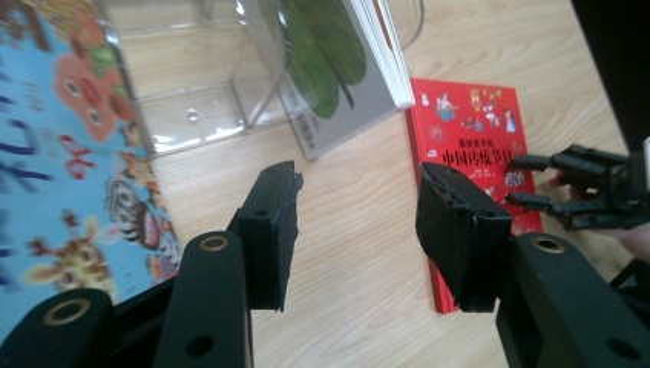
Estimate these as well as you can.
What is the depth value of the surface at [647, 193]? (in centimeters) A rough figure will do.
Roughly 31 centimeters.
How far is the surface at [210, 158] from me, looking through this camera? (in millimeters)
Approximately 270 millimeters.
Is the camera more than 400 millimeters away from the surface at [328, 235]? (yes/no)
no
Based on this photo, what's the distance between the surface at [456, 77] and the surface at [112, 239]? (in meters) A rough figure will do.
It comes to 0.39 meters.
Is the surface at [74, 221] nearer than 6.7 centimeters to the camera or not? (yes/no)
no
